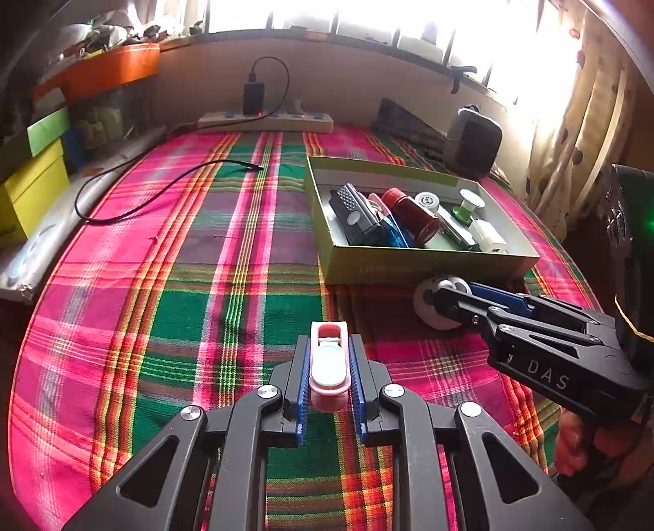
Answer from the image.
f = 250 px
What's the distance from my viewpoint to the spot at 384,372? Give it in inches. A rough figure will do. 4
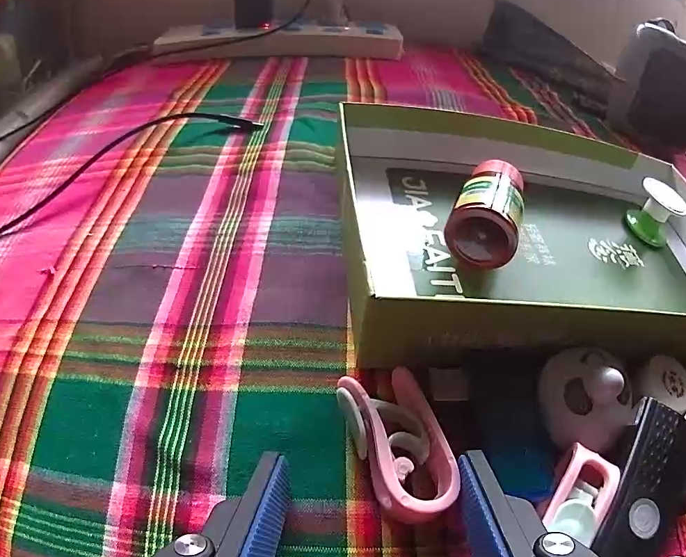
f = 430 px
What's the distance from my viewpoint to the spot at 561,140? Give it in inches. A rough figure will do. 9
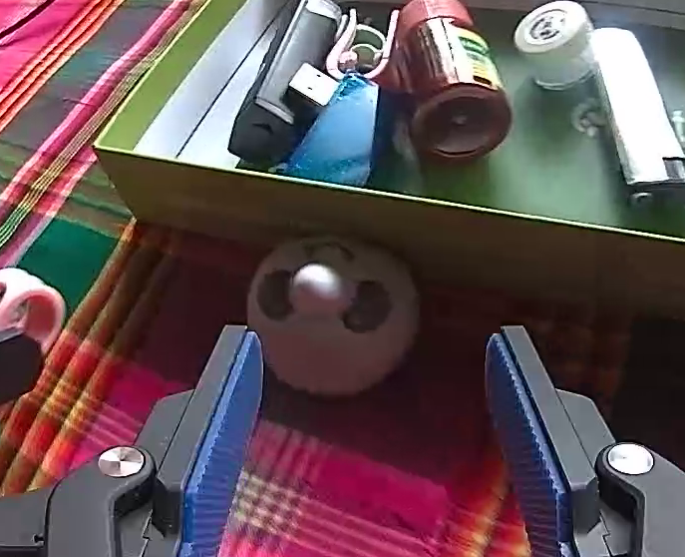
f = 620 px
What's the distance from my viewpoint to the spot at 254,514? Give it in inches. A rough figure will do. 6
